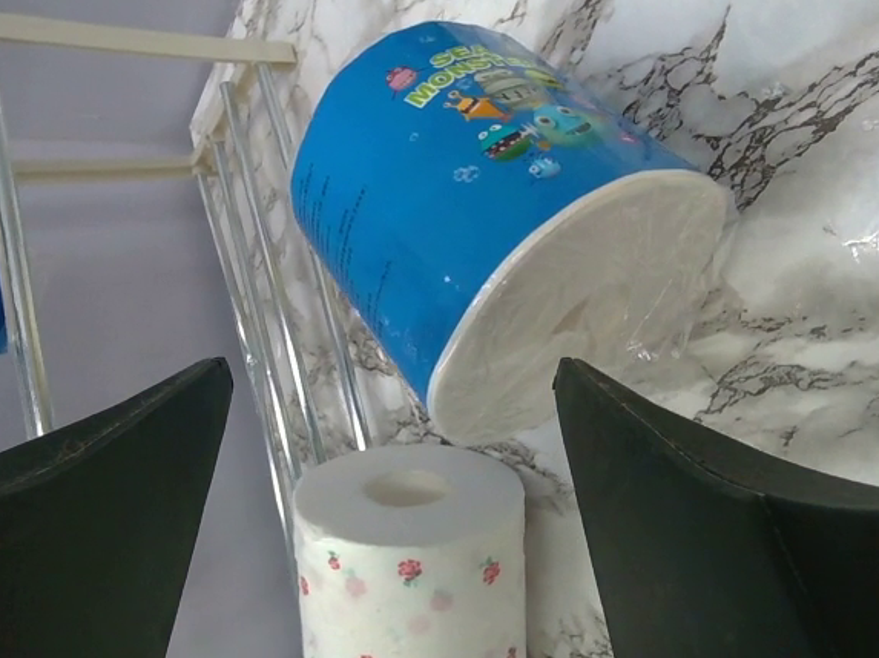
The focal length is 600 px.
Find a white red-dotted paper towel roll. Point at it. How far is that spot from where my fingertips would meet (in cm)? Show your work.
Where the fingertips would meet: pixel (387, 374), depth ≈ 14.9 cm
White red-dotted paper towel roll: pixel (407, 532), depth ≈ 24.3 cm
Forward = object depth - fingertip depth = 24.3 - 14.9 = 9.4 cm
Right of the fingertips ≈ 0.4 cm
Down from the fingertips ≈ 7.6 cm
Straight-line distance = √(forward² + right² + down²) = √(9.4² + 0.4² + 7.6²) = 12.1 cm
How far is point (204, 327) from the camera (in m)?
0.615
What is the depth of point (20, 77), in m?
0.526
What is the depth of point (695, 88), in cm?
20.3
